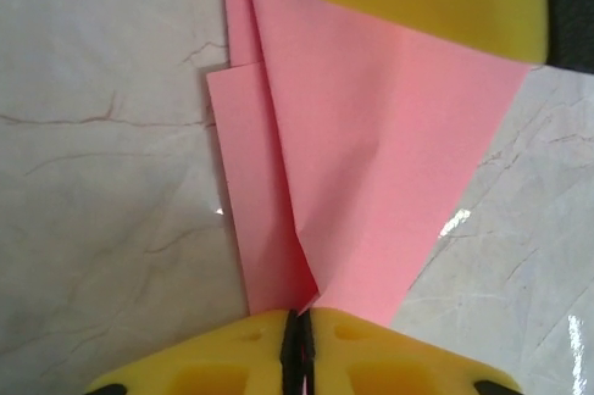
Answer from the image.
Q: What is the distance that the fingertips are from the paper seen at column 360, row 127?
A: approx. 42 millimetres
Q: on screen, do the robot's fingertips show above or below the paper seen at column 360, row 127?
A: below
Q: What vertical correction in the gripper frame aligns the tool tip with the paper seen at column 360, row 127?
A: 35 millimetres up
